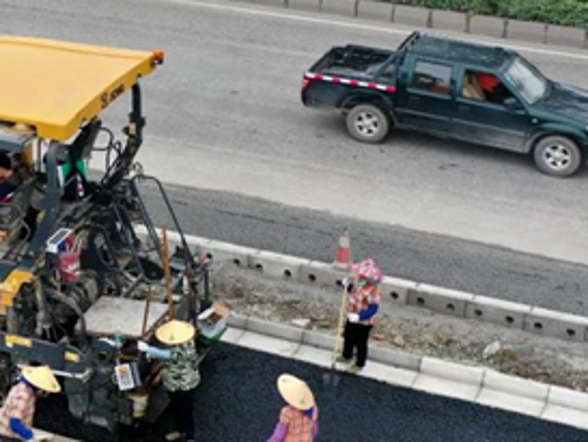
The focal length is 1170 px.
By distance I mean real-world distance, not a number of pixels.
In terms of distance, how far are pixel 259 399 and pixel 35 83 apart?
3367mm

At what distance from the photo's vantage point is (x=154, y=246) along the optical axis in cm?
1082

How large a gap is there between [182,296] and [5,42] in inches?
115

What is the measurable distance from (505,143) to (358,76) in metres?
2.18

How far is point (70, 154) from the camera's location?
10072 mm

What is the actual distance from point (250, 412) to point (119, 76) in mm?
3118

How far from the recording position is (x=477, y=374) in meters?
10.7

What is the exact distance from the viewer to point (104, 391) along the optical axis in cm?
972

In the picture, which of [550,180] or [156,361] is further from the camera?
[550,180]

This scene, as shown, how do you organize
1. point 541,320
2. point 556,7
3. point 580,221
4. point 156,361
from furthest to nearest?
1. point 556,7
2. point 580,221
3. point 541,320
4. point 156,361

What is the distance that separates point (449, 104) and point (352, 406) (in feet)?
20.1

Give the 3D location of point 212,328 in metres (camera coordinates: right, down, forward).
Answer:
(-0.72, 0.95, 10.30)

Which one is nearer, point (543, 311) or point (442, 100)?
point (543, 311)

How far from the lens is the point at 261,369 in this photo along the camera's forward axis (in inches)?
425

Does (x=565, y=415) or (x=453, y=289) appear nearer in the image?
(x=565, y=415)

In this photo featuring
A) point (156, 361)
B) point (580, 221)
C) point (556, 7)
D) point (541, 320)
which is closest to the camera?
point (156, 361)

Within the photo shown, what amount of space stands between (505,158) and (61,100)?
7830mm

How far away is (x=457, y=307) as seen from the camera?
1181cm

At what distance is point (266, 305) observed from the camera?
11.9 meters

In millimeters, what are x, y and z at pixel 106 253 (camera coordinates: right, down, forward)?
(-1690, 293, 10559)

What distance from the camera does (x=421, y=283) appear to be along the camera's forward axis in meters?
12.5

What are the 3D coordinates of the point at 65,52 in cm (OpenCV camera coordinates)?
(-205, -151, 1057)

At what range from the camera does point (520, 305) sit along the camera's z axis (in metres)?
11.9
